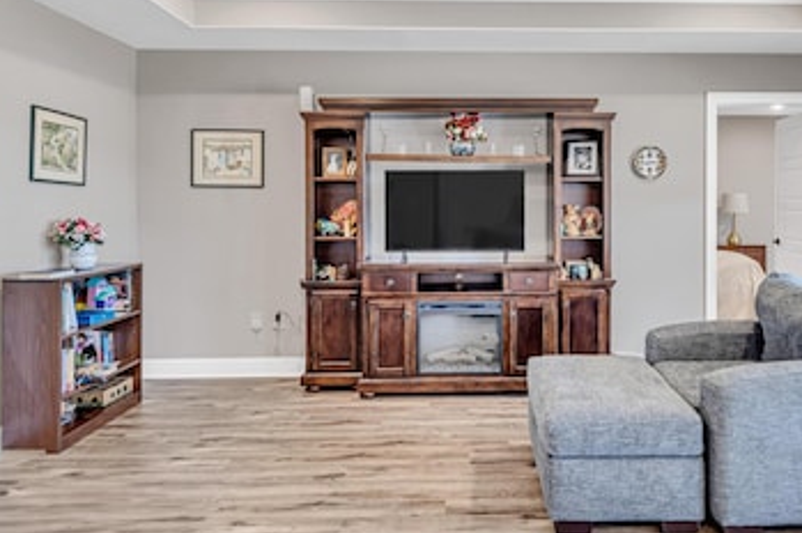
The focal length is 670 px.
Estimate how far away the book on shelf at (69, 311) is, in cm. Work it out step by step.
Endpoints: (68, 282), (70, 333)
Physical size ~ 28.0 cm
Size in pixels = sqrt((70 - 68)**2 + (333 - 282)**2) = 51 px
Distance from the camera = focal length * physical size / size in pixels = 670 * 28.0 / 51 = 367.8 cm
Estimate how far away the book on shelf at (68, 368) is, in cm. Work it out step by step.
Endpoints: (68, 347), (68, 394)
Physical size ~ 26.2 cm
Size in pixels = 394 - 347 = 47 px
Distance from the camera = focal length * physical size / size in pixels = 670 * 26.2 / 47 = 373.5 cm
